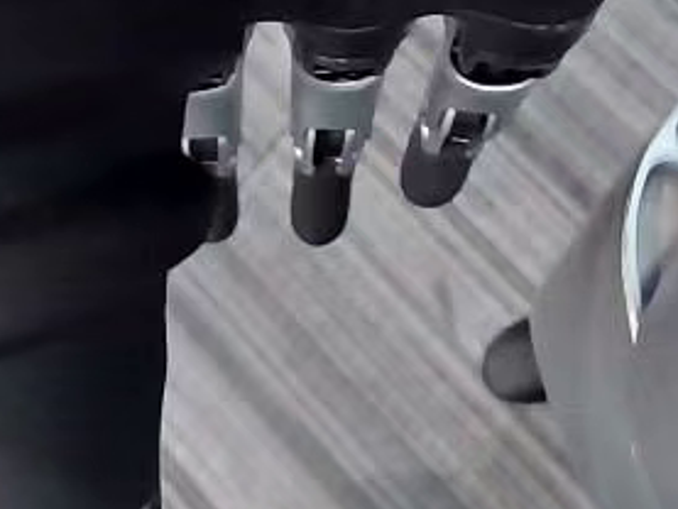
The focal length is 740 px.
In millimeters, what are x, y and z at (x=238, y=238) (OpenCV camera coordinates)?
(-87, -15, 660)

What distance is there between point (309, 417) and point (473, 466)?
13.8 cm

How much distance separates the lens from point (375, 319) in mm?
623

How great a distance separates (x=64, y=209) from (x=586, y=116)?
580 millimetres

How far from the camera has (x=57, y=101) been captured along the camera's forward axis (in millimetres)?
50

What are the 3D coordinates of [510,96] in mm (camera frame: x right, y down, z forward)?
(30, -27, 149)

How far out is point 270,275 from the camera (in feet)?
2.134

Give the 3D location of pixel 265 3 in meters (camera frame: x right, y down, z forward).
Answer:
(-0.008, -0.025, 0.081)

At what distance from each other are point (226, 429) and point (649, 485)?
50.9 centimetres

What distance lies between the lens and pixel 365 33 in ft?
0.388

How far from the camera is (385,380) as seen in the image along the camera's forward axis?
61.8 centimetres

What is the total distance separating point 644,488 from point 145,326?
16.3cm

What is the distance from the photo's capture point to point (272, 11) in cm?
8.5

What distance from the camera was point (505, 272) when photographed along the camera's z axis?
1.966ft

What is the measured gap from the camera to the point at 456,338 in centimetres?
60.6

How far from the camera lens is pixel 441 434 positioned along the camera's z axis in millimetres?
604

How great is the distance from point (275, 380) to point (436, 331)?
14.2 centimetres

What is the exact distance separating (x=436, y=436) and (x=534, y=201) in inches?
7.51
